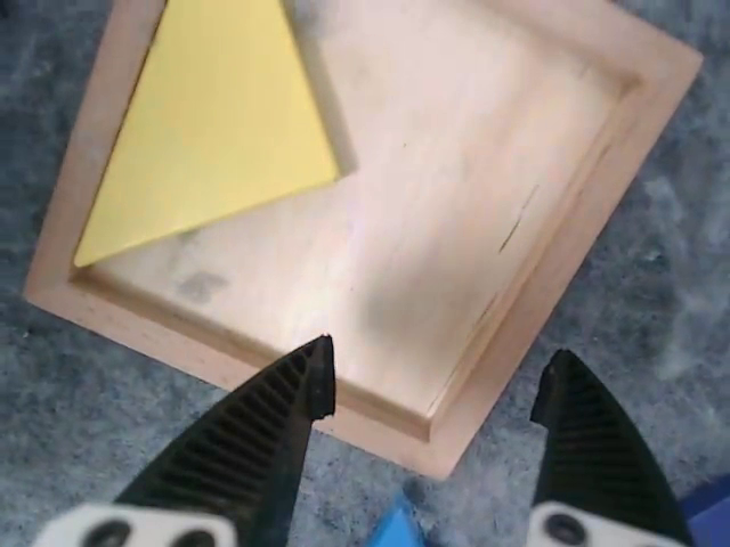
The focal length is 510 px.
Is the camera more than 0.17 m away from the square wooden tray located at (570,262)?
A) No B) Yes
A) No
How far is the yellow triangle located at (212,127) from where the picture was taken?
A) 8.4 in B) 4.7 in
B) 4.7 in
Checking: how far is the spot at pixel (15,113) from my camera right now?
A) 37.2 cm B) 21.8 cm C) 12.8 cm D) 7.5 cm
C) 12.8 cm
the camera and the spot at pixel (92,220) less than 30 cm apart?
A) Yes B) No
A) Yes
